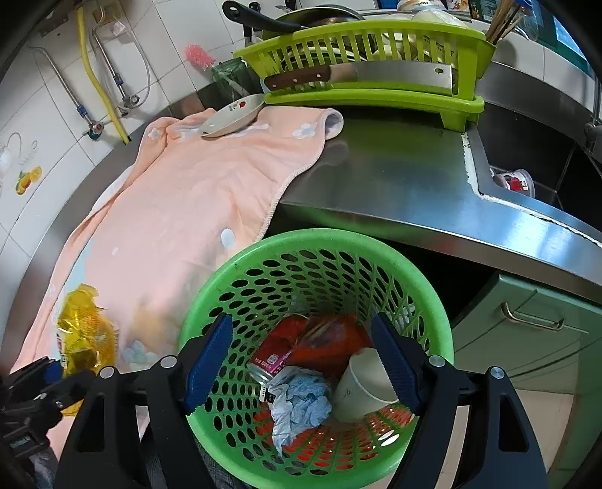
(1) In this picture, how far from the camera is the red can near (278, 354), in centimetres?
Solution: approximately 29 centimetres
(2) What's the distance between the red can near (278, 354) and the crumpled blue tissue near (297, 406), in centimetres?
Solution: approximately 9 centimetres
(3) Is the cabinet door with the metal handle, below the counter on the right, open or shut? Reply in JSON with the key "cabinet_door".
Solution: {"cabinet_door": "shut"}
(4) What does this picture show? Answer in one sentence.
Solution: A gripper is positioned over a green plastic basket holding a red can, a white cup and other discarded items, in front of a kitchen counter.
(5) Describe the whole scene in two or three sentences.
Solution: This is a kitchen with a metal countertop, white wall tiles and a sink on the right. A bright green dish rack and a large knife are at the back of the counter, and a pink cloth with a dish on it is spread out to the left. In front, a round green basket with holes in its sides holds some rubbish, with a gripper's two blue-tipped fingers above it.
